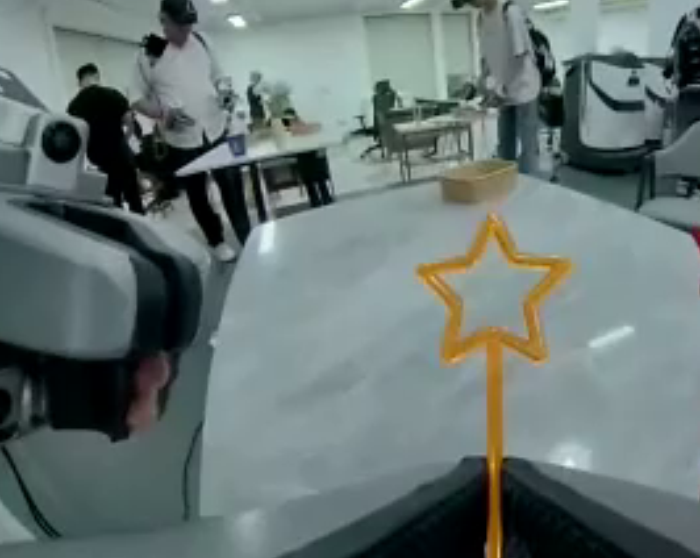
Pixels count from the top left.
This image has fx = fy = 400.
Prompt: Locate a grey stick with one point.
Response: The camera can't see the grey stick from here.

Prompt: what is distance of the grey marble table near <340, 317> to the camera
Give it in cm.
Response: It's about 49 cm away.

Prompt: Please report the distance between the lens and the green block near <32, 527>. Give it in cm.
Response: I can't find the green block in this picture.

Prompt: Could you estimate how far the spot at <203, 372> is from the camera, in cm?
Response: That's 197 cm.

